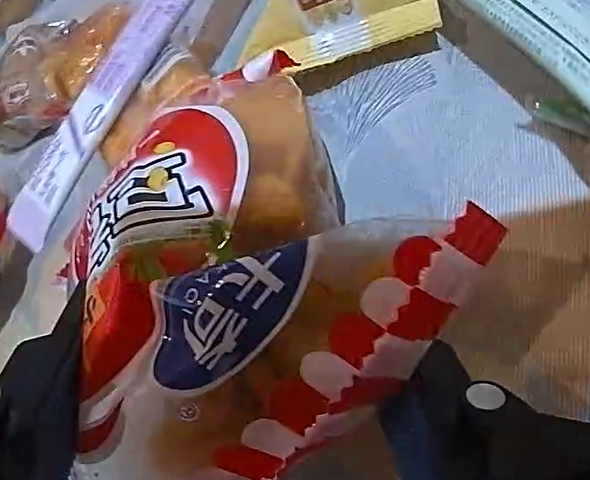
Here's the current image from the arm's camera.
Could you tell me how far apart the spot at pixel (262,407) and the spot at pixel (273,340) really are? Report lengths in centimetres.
1.3 centimetres
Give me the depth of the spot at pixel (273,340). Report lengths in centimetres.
8.1 centimetres
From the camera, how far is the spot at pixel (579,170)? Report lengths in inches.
4.5 inches
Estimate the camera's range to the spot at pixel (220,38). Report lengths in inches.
8.4 inches
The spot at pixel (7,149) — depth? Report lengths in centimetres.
31.1 centimetres
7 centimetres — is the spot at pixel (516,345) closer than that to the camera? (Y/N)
N
